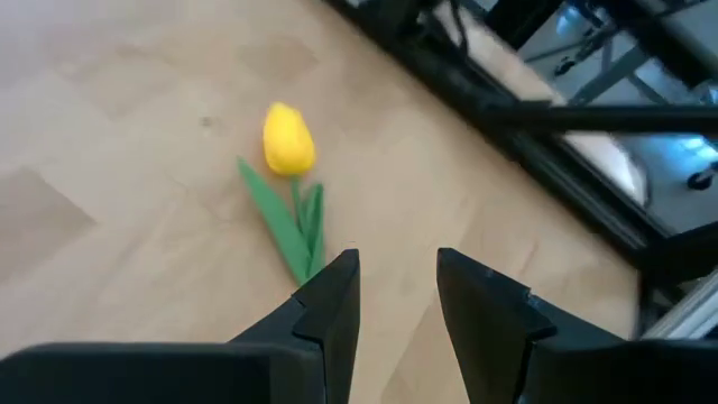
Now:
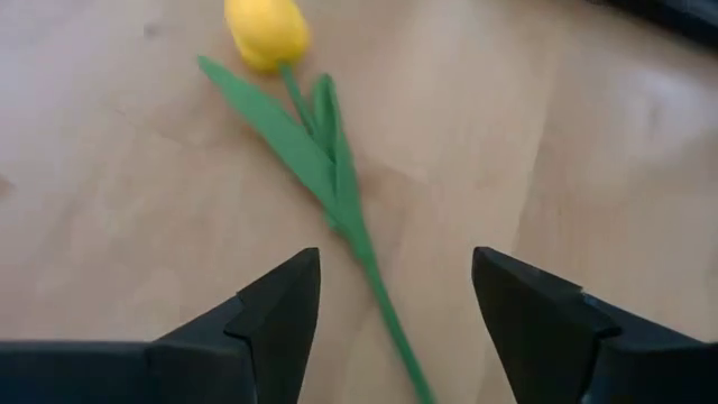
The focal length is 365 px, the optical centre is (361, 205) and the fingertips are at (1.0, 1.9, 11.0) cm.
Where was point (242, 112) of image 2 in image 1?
[259, 204]
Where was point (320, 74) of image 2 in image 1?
[316, 185]
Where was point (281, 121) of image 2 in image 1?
[282, 217]
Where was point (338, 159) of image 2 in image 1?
[315, 253]
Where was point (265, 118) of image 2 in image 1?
[272, 212]
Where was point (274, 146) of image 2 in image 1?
[276, 237]
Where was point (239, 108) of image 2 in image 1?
[257, 200]
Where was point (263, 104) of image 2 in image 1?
[273, 202]
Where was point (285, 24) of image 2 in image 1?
[303, 154]
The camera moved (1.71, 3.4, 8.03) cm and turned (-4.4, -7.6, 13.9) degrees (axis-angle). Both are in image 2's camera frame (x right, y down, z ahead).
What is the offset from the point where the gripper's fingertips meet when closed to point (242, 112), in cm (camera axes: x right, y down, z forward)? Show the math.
In image 1: (259, 204)
Lens distortion: small
With the camera's turn undone = (259, 204) rotated by (4.4, 7.6, -13.9) degrees = (308, 195)
Disparity in y = 195 − 112 = 83 px
Pixels from centre = 195 − 205 = -10 px
Depth = (focal length × move down − pixels from centre × move ahead) / disparity = (365 × 3.4 − (-10) × 8.03) / 83 = (1241 − (-80.3)) / 83 = 1321.3 / 83 = 15.9 cm
Right of the camera = (x − centre x) × depth / focal length = (242 − 361) × 15.9 / 365 = -5.2 cm
Down from the camera = (y − centre y) × depth / focal length = (112 − 205) × 15.9 / 365 = -4.1 cm
From the fingertips = (right, down, depth) − fingertips = (-5.2, -4.1, 15.9) − (1.0, 1.9, 11.0) = (-6.2, -6.0, 4.9) cm
Would closing now pinch that exact spot? no
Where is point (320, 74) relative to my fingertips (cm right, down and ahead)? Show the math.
In image 1: (316, 185)
Lens distortion: small
With the camera's turn undone = (316, 185) rotated by (4.4, 7.6, -13.9) degrees = (357, 163)
Disparity in y = 163 − 74 = 89 px
Pixels from centre = 163 − 205 = -42 px
Depth = (focal length × move down − pixels from centre × move ahead) / disparity = (365 × 3.4 − (-42) × 8.03) / 89 = (1241 − (-337.26)) / 89 = 1578.26 / 89 = 17.7 cm
Right of the camera = (x − centre x) × depth / focal length = (320 − 361) × 17.7 / 365 = -2.0 cm
Down from the camera = (y − centre y) × depth / focal length = (74 − 205) × 17.7 / 365 = -6.4 cm
From the fingertips = (right, down, depth) − fingertips = (-2.0, -6.4, 17.7) − (1.0, 1.9, 11.0) = (-3.0, -8.3, 6.7) cm
Would closing now pinch that exact spot? no
